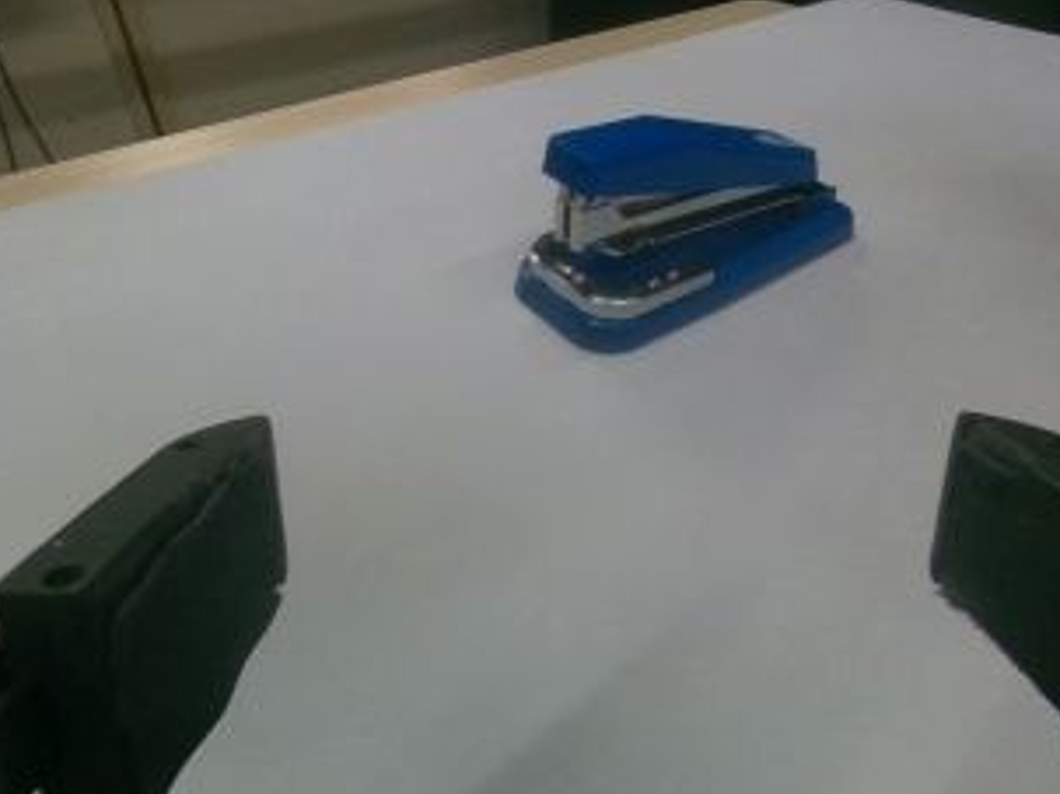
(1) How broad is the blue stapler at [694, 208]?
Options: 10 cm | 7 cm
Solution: 7 cm
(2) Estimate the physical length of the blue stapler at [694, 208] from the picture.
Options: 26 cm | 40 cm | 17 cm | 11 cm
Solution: 11 cm
